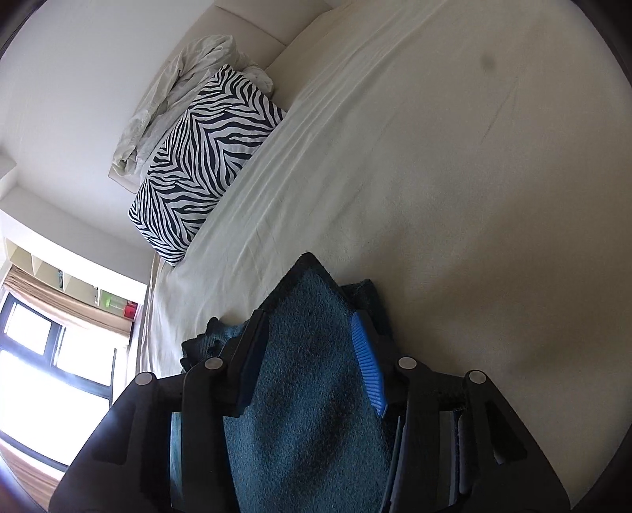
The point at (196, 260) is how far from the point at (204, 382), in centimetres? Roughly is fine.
49 centimetres.
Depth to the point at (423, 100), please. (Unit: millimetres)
164 millimetres.
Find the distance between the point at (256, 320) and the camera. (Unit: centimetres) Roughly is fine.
10 centimetres.
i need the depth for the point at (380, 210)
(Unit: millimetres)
172 millimetres.
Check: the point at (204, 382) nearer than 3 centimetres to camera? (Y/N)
N.
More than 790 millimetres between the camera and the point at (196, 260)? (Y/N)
N.
